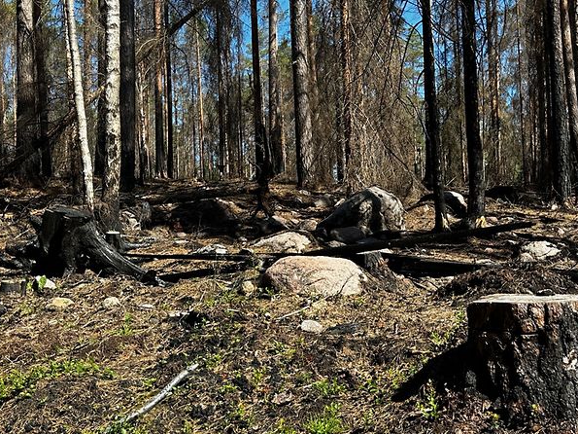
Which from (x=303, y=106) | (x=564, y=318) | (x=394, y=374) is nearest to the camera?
(x=564, y=318)

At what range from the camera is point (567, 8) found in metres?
13.2

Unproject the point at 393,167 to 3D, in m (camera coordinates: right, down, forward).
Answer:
(1.63, -0.76, 8.88)

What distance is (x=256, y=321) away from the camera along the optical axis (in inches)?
183

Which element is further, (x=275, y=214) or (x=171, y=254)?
(x=275, y=214)

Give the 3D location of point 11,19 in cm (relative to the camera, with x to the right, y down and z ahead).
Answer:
(-911, -646, 1923)

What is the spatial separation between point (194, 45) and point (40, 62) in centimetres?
1751

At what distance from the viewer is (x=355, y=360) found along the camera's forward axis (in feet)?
12.9

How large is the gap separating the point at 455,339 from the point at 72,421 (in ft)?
8.11

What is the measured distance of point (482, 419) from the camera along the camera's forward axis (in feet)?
9.43

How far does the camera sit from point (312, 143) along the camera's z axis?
550 inches

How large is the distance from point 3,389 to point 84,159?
4.68 metres

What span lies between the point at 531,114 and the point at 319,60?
1453 cm

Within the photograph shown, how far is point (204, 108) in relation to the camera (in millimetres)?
39147

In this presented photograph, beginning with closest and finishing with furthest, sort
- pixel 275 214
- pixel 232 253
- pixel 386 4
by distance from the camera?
pixel 386 4, pixel 232 253, pixel 275 214

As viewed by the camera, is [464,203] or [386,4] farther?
[464,203]

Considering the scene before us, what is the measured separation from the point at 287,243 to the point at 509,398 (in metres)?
5.37

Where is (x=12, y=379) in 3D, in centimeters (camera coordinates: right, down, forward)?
(-185, 109, 392)

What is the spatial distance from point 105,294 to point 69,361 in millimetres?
1656

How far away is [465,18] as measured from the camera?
720cm

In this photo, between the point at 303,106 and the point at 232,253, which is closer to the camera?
the point at 232,253

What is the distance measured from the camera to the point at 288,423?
3248 millimetres

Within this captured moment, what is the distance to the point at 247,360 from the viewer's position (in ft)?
13.2
